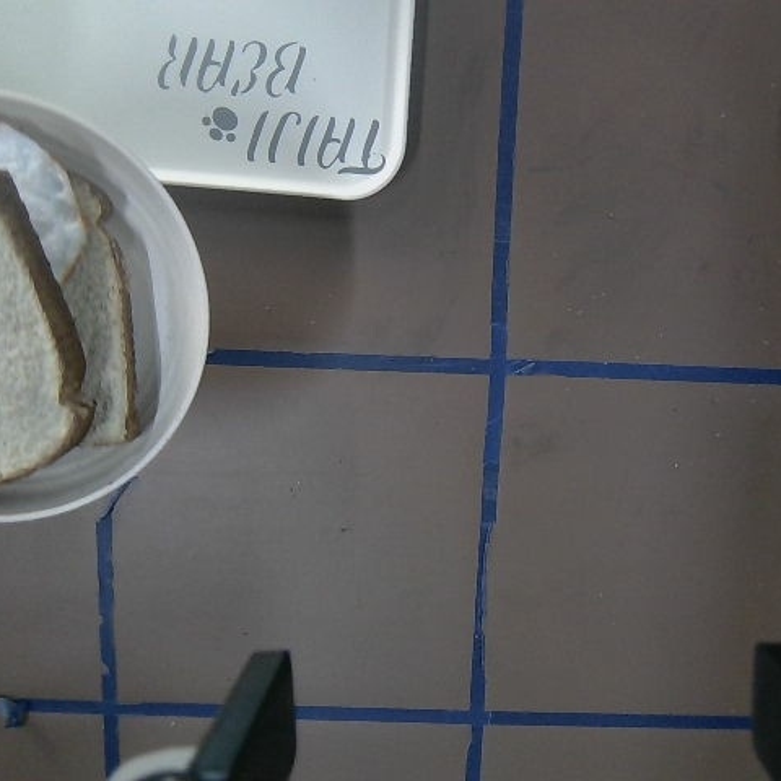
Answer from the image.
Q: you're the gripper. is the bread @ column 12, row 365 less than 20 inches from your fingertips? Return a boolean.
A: True
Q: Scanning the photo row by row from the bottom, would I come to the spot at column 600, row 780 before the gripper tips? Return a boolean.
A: True
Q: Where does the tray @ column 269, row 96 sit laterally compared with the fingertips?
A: 4.9 inches left
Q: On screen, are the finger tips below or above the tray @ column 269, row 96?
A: Below
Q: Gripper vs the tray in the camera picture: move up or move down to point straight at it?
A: Up
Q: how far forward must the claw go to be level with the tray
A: ~11.8 inches
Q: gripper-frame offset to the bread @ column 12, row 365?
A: 8.0 inches left, 2.0 inches up, 6.5 inches forward
